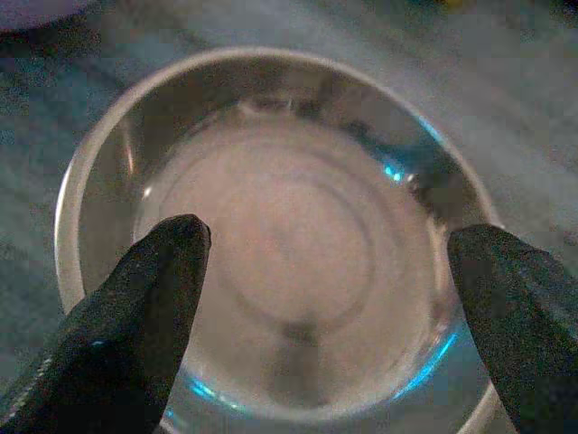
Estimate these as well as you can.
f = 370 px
(1) i need the depth for point (348, 189)
(a) 6.6 inches
(b) 12.3 inches
Solution: (a) 6.6 inches
(2) i need the depth for the steel plate at (270, 236)
(a) 5.9 inches
(b) 3.4 inches
Solution: (a) 5.9 inches
(3) i need the depth for point (441, 33)
(a) 10.4 inches
(b) 20.9 inches
Solution: (a) 10.4 inches
(4) i need the depth for point (100, 251)
(a) 6.8 inches
(b) 4.4 inches
Solution: (b) 4.4 inches
(5) i need the depth for point (459, 205)
(a) 4.4 inches
(b) 7.0 inches
(c) 11.0 inches
Solution: (b) 7.0 inches
(6) i need the depth for point (555, 276)
(a) 4.0 inches
(b) 2.7 inches
Solution: (b) 2.7 inches
(7) Tell me the distance from the camera to point (265, 73).
(a) 6.1 inches
(b) 10.4 inches
Solution: (a) 6.1 inches
